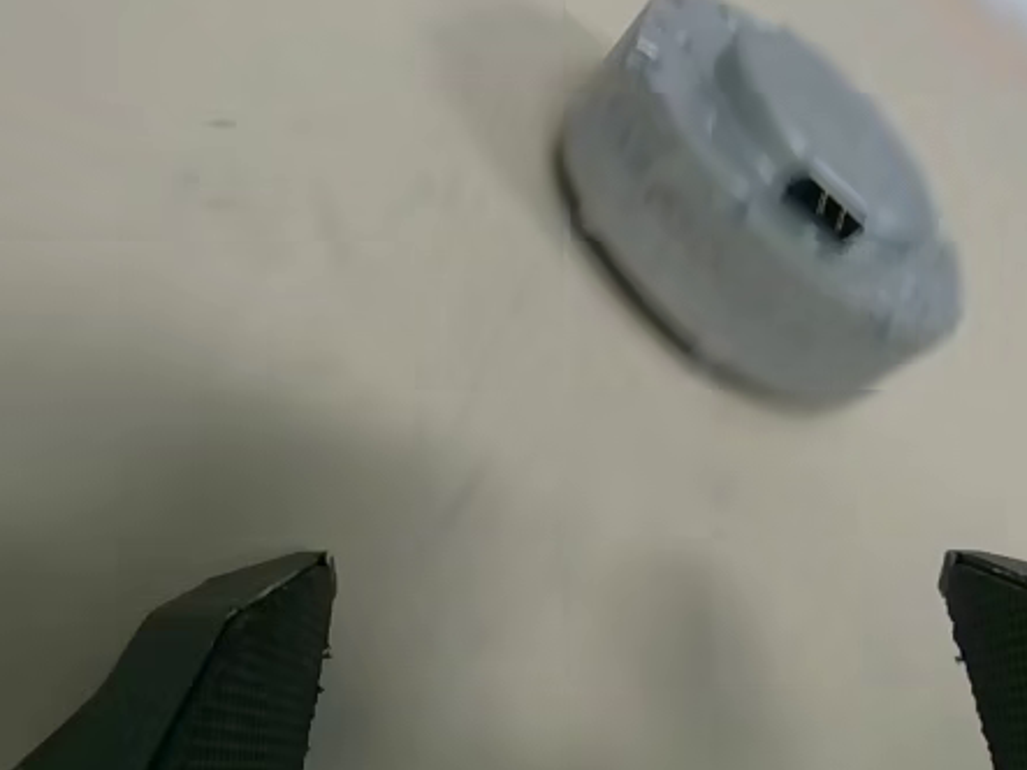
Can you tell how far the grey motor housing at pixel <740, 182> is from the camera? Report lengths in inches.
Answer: ~6.3 inches
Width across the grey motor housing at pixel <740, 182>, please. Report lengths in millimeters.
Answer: ~81 millimeters
